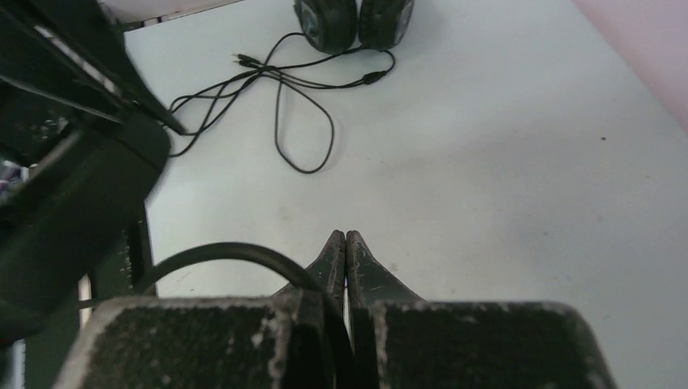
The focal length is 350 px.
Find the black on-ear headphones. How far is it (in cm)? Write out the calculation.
Pixel: (330, 23)
Opposite edges: (301, 27), (406, 27)
Apparent span = 406 - 301 = 105 px
True span ~ 14.8 cm
Distance from the camera = focal length * true span / apparent span = 350 * 14.8 / 105 = 49.3 cm
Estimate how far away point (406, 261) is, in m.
0.407
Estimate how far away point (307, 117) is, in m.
0.488
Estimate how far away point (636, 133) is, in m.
0.461
